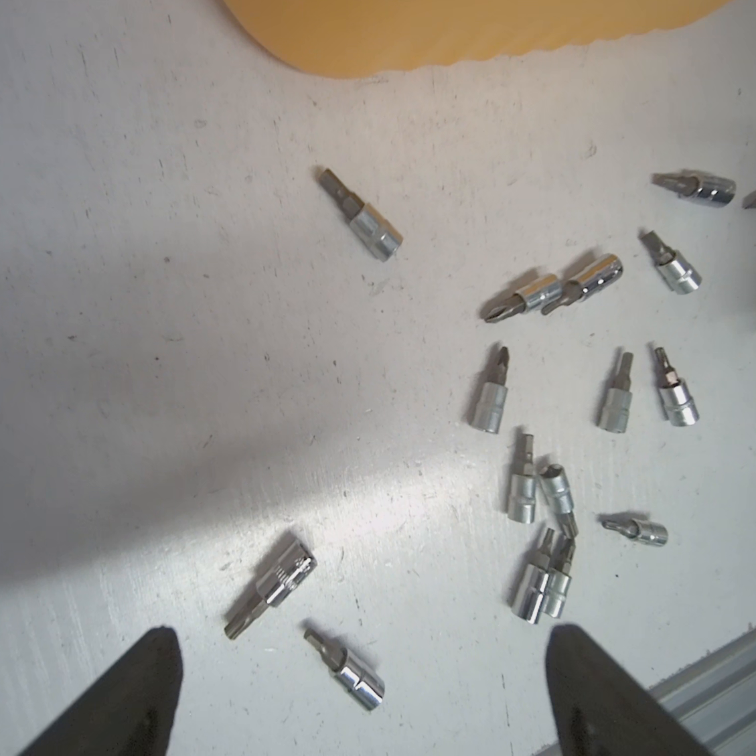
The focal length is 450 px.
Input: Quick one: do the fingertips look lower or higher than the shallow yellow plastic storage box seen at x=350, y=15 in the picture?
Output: lower
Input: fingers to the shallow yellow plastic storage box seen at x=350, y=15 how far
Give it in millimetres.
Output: 131 mm
